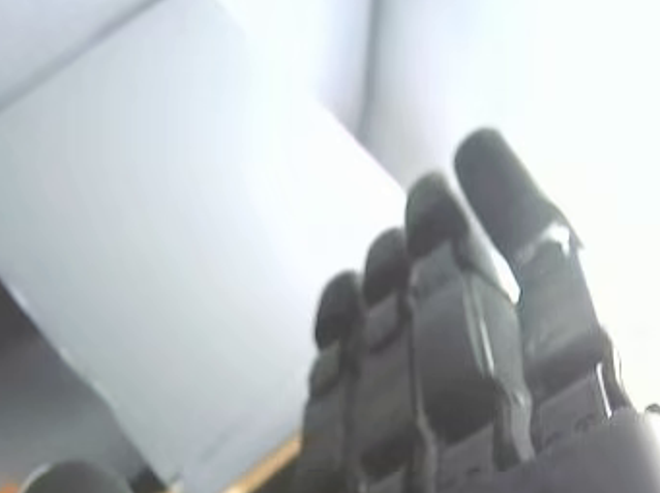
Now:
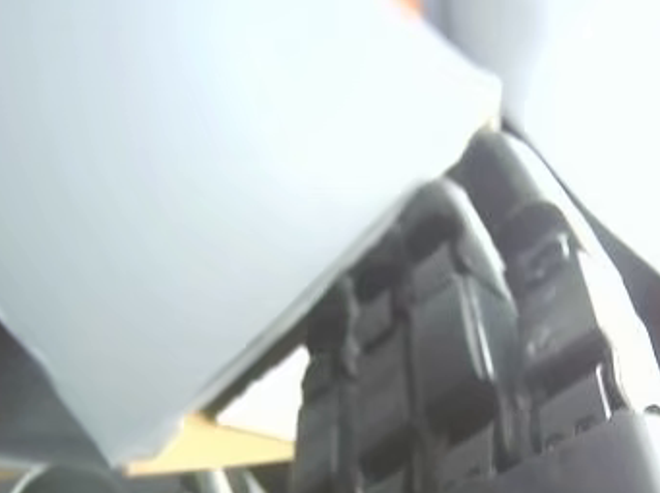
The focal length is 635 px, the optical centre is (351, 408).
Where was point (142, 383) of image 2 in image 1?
[189, 419]
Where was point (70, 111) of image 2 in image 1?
[139, 208]
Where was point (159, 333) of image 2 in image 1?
[206, 382]
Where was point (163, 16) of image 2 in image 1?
[220, 153]
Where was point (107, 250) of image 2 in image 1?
[165, 316]
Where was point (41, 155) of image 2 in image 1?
[111, 238]
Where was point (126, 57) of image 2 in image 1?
[189, 177]
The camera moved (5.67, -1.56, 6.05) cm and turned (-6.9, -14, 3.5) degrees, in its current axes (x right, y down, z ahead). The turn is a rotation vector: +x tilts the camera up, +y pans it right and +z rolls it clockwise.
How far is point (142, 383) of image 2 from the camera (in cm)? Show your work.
Match in image 1: (189, 419)
Lens distortion: small
Without the rotation = (189, 419) rotated by (6.9, 14, -3.5) degrees = (346, 348)
Parallax in x = 346 − 142 = 204 px
Pixels from centre = 346 − 351 = -5 px
Depth = (focal length × move right − pixels from centre × move ahead) / parallax = (635 × 5.67 − (-5) × 6.05) / 204 = (3600.45 − (-30.25)) / 204 = 3630.7 / 204 = 17.8 cm
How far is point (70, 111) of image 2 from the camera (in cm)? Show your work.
Match in image 1: (139, 208)
Lens distortion: small
Without the rotation = (139, 208) rotated by (6.9, 14, -3.5) degrees = (282, 142)
Parallax in x = 282 − 70 = 212 px
Pixels from centre = 282 − 351 = -69 px
Depth = (focal length × move right − pixels from centre × move ahead) / parallax = (635 × 5.67 − (-69) × 6.05) / 212 = (3600.45 − (-417.45)) / 212 = 4017.9 / 212 = 19.0 cm
